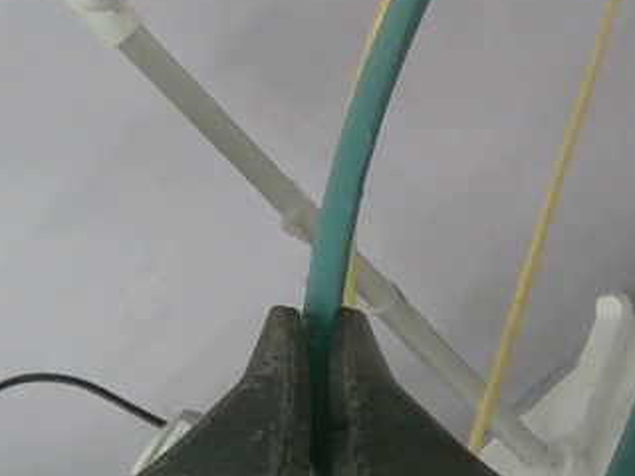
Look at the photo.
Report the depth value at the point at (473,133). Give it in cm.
The depth is 78.9 centimetres.
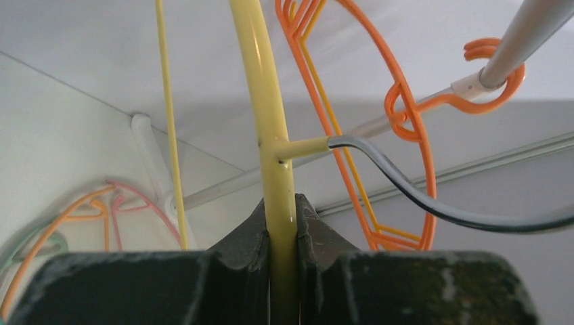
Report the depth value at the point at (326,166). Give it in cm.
The depth is 78.1 centimetres.
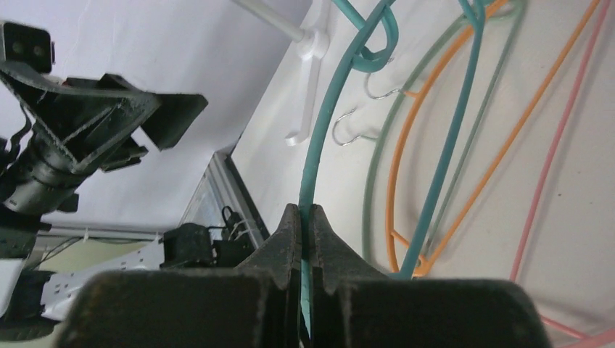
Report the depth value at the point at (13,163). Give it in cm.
The depth is 29.1 centimetres.
